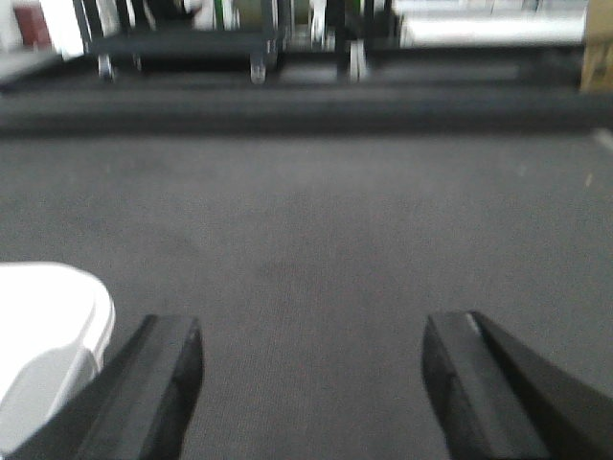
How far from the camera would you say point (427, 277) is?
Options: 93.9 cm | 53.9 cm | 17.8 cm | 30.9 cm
53.9 cm
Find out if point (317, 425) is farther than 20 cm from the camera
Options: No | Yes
Yes
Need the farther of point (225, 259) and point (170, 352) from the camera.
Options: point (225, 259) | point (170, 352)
point (225, 259)
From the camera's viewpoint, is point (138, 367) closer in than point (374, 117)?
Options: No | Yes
Yes
